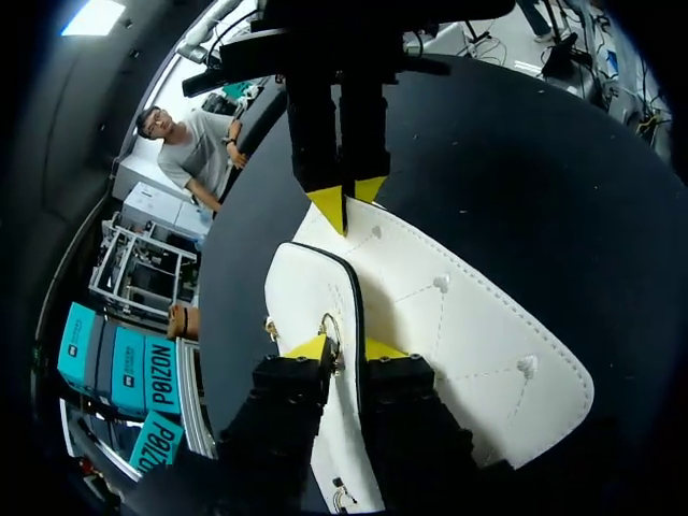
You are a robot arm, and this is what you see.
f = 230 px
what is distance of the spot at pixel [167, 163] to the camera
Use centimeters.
98.6

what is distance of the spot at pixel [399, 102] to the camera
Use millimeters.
211

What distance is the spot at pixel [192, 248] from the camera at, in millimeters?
3274

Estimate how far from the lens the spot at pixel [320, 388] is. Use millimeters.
71

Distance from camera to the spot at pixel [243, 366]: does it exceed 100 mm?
yes

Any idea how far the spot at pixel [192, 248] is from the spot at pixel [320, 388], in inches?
161.5

